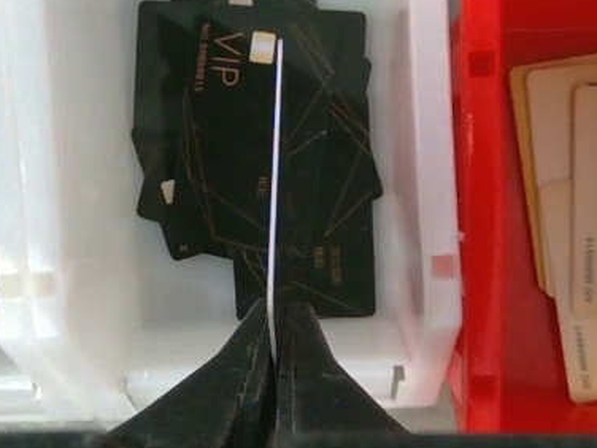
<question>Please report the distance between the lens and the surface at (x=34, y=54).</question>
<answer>I'd estimate 7.5in.</answer>
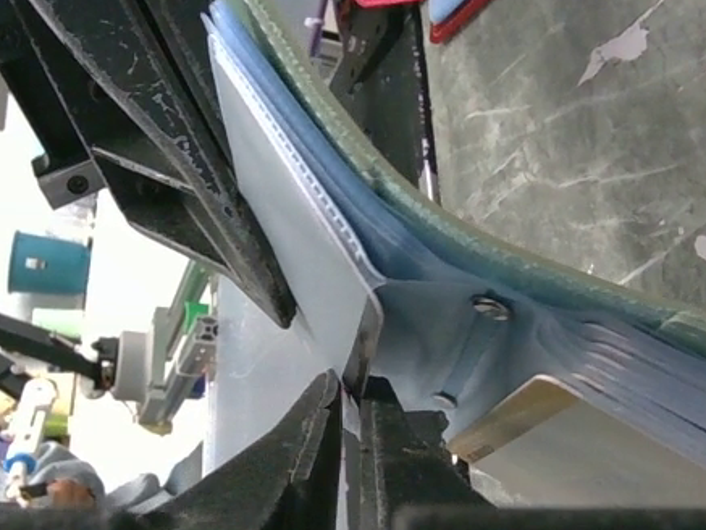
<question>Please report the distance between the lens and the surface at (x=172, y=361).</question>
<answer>I'd estimate 39.3in.</answer>
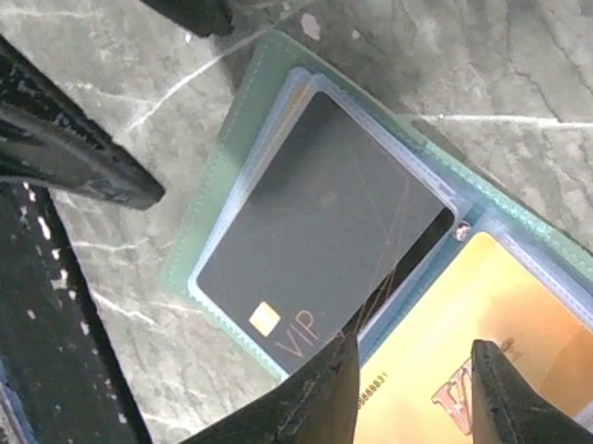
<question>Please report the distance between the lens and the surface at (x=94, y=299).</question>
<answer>I'd estimate 11.1in.</answer>
